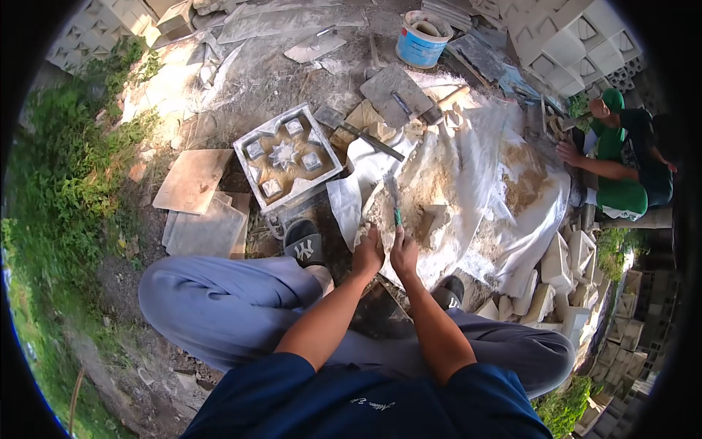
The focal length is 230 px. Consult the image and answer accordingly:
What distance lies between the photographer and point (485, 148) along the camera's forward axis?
0.670m

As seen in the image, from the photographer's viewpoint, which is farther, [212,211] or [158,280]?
[212,211]

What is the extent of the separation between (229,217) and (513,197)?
983 mm

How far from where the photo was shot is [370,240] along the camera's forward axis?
59.0cm

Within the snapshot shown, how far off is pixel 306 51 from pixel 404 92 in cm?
44.2

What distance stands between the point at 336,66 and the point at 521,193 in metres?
0.869

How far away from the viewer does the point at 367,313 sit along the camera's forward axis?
0.542 meters

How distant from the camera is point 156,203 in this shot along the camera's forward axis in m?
0.540

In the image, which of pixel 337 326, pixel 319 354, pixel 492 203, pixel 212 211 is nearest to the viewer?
pixel 319 354

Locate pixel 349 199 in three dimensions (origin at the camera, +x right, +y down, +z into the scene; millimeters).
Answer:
(8, -73, 589)

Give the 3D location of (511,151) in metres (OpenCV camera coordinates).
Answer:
(0.663, -0.305, 0.687)

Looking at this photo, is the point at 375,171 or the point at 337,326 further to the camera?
the point at 375,171

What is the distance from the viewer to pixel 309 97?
683 millimetres

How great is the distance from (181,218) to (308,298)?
19.69 inches

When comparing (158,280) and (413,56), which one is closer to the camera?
(158,280)

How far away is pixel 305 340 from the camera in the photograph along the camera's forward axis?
1.060 ft

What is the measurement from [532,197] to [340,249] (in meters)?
0.804

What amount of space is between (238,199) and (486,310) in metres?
0.928

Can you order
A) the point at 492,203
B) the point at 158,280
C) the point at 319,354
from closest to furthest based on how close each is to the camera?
1. the point at 158,280
2. the point at 319,354
3. the point at 492,203

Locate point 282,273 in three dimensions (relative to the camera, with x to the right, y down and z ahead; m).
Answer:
(-0.142, 0.103, 0.480)

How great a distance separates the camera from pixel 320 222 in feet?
2.230

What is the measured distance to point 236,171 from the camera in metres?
0.677

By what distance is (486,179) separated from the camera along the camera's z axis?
65.1 cm
